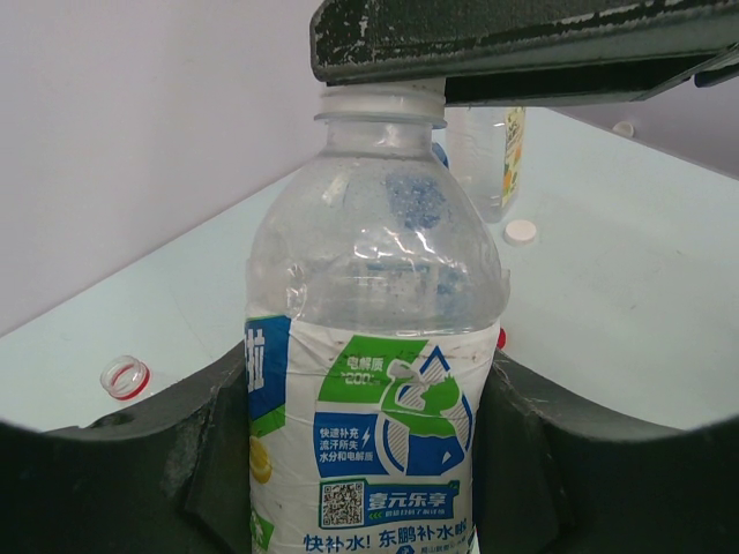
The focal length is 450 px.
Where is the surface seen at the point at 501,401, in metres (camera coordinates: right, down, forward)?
(0.027, 0.026, 0.096)

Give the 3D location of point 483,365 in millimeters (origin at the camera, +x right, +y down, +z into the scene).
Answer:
(24, 19, 100)

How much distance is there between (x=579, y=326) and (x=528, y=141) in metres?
0.353

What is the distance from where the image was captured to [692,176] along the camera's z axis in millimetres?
604

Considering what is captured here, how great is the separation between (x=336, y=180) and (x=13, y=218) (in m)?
0.647

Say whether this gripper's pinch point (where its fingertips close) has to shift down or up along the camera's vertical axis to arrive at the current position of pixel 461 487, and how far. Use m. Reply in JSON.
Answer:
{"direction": "down", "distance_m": 0.029}

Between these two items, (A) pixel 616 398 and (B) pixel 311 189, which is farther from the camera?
(A) pixel 616 398

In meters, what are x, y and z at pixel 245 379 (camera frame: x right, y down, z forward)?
(-0.030, 0.023, 0.105)

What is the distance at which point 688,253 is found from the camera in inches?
20.62

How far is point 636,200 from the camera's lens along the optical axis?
0.592m

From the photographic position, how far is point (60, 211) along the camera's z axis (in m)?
0.593

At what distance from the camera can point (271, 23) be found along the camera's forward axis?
24.59 inches

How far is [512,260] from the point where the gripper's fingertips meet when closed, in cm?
45.0

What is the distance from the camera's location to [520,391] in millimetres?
91

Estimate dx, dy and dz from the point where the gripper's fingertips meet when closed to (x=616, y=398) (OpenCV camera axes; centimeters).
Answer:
(23.5, 9.6, 28.1)

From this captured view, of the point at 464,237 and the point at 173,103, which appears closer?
the point at 464,237

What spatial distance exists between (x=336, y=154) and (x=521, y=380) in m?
0.065

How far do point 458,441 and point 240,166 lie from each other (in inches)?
27.24

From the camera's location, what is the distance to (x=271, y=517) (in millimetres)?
100

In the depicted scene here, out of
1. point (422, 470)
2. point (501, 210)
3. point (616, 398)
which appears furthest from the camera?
point (501, 210)

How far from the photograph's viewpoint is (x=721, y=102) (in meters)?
0.617

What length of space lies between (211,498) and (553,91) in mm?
127

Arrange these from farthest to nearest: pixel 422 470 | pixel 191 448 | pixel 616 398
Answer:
pixel 616 398
pixel 422 470
pixel 191 448

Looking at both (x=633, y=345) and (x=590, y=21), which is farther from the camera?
(x=633, y=345)

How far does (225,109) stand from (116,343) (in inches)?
14.11

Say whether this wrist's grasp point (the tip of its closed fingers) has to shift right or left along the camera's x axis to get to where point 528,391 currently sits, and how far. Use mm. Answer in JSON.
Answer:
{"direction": "right", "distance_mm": 33}

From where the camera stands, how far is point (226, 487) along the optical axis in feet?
0.305
